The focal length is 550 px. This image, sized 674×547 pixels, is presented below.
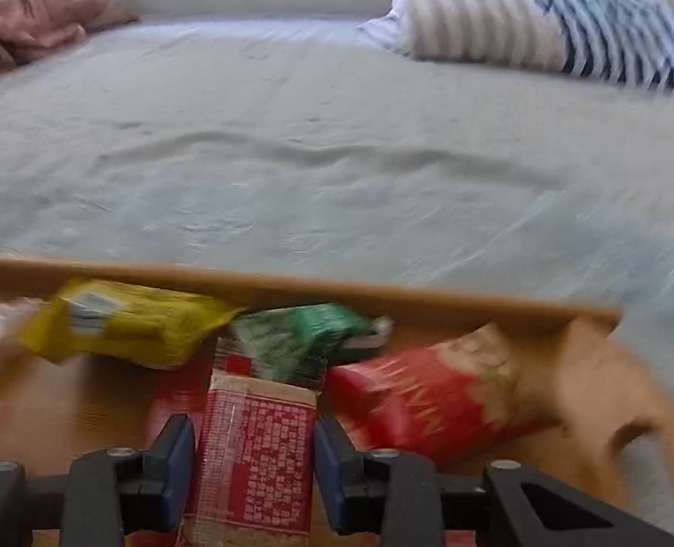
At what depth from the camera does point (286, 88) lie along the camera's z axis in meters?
0.681

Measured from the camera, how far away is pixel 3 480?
0.072m

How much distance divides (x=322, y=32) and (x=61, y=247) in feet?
3.154

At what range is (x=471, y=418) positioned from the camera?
17.7cm

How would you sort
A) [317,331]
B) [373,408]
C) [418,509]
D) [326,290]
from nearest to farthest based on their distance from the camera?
[418,509], [373,408], [317,331], [326,290]

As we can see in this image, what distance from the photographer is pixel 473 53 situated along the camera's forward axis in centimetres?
92.5

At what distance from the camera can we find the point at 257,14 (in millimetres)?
1359

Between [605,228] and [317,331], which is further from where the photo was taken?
[605,228]

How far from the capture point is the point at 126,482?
0.289 feet

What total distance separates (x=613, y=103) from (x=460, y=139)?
1.452 ft

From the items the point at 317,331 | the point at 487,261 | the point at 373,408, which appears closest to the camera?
the point at 373,408

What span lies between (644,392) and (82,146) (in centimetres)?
48.7

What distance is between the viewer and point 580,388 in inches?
8.75

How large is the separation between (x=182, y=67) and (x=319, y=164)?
0.467 m

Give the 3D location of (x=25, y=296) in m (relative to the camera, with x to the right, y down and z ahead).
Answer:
(-0.162, 0.011, 0.257)

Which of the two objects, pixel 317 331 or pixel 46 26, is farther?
pixel 46 26

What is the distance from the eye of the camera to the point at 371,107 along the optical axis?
0.626 metres

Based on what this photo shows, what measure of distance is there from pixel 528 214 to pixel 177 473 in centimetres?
31.6

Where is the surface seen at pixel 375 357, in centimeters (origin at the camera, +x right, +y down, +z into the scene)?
(1.6, 3.3, 22.0)

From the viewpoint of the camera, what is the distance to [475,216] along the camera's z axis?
1.211 feet

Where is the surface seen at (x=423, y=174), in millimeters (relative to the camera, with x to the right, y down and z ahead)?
(69, -78, 430)

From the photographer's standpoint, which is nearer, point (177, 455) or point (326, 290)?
point (177, 455)

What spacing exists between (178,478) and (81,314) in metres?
0.122
